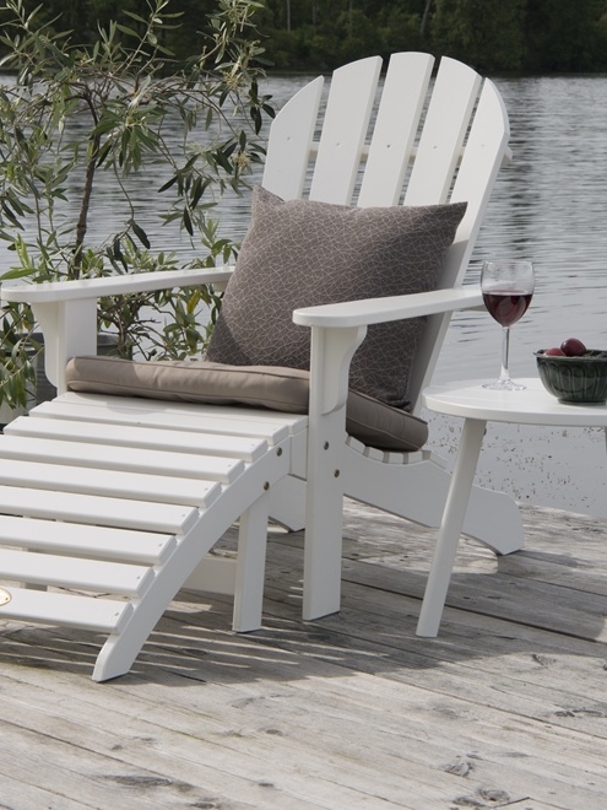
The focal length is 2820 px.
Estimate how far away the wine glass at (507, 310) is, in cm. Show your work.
Edges: (507, 259), (507, 390)
Physical size: about 24.4 cm
Size in the image = 390 - 259 = 131 px
Depth = focal length * physical size / size in the image = 2820 * 24.4 / 131 = 525.3 cm
